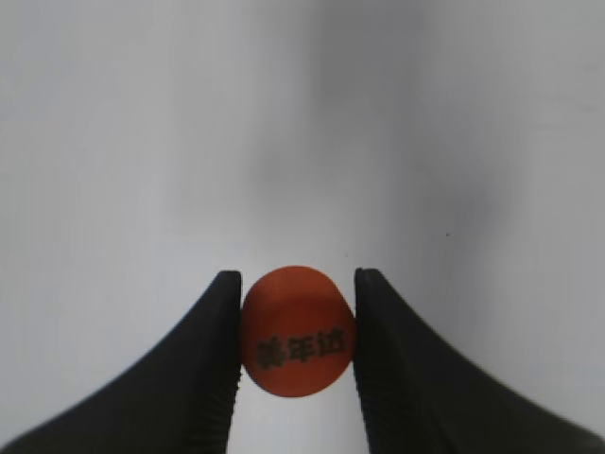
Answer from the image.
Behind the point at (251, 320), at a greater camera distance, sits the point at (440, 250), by 0.08 m.
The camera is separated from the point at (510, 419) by 0.06 m.
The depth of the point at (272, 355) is 0.11 m.
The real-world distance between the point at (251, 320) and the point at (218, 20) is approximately 0.13 m.
